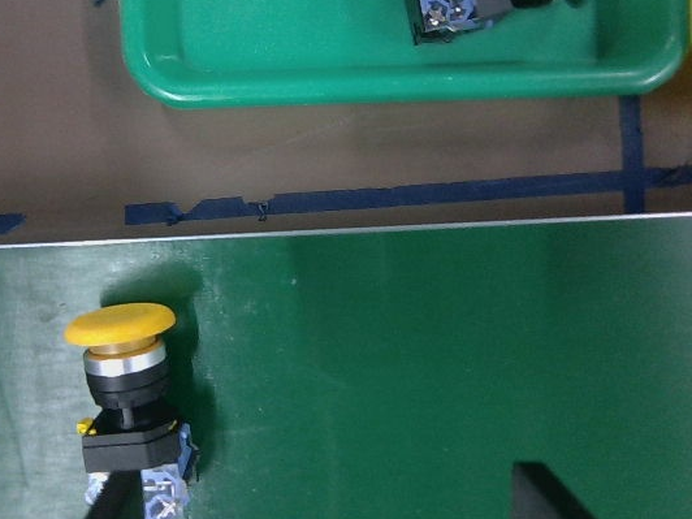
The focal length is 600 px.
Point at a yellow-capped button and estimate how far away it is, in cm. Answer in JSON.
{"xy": [112, 329], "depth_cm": 21.4}
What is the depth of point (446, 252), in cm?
22.9
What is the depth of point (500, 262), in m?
0.229
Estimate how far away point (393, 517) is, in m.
0.238
